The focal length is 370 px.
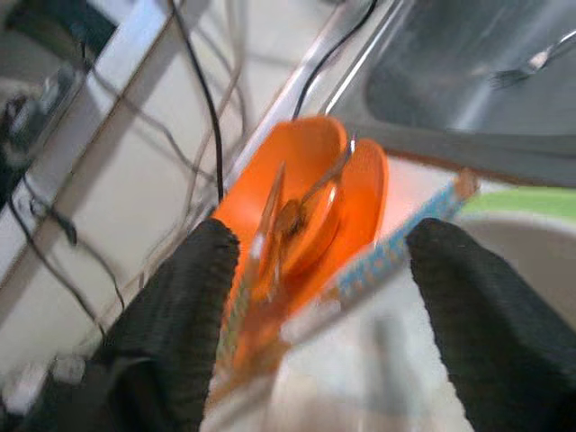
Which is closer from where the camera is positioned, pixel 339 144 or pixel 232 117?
pixel 339 144

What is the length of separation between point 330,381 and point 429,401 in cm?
5.0

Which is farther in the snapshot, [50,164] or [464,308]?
[50,164]

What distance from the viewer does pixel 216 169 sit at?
1.587ft

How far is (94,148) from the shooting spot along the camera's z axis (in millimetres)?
447

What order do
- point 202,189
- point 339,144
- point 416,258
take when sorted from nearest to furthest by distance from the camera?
point 416,258, point 339,144, point 202,189

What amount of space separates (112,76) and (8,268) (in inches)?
10.43

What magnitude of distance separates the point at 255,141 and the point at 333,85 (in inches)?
5.24

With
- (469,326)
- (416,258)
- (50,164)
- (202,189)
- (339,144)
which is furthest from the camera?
(202,189)

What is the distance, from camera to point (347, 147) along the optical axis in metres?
0.250

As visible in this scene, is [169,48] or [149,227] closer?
[169,48]

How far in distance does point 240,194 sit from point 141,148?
16.3 centimetres

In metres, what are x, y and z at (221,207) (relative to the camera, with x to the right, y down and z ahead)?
(-0.077, -0.011, 0.409)

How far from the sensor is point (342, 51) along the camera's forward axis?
508mm

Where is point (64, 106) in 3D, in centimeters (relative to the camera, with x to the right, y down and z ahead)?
(-23.7, -11.7, 37.9)

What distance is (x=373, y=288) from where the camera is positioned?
0.185 m

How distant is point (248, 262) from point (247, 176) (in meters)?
0.141

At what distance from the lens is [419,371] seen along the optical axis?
0.601ft

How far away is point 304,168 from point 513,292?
31.5cm

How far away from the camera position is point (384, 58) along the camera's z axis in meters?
0.449

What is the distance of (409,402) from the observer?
0.181 metres

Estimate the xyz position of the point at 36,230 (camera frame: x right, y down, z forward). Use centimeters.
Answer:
(-30.5, 1.6, 43.5)

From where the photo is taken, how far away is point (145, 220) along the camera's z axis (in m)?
0.506
